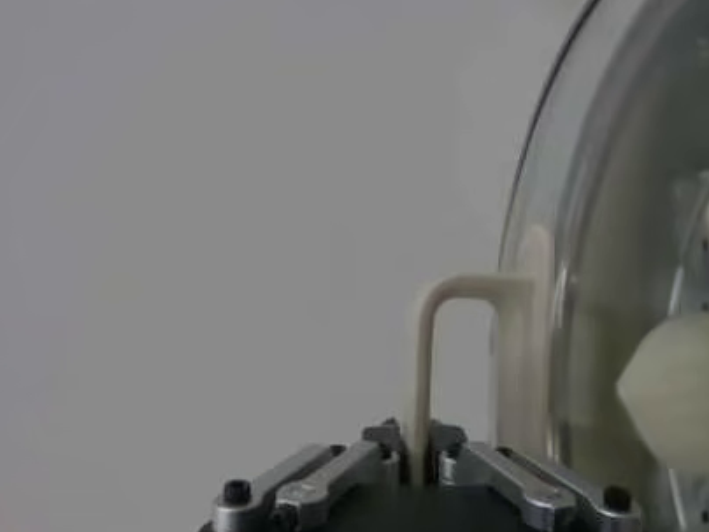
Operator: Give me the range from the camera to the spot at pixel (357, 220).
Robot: It's about 534 mm away.
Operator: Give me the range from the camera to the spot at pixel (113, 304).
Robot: It's about 521 mm away.
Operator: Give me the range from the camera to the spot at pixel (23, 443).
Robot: It's about 510 mm away.
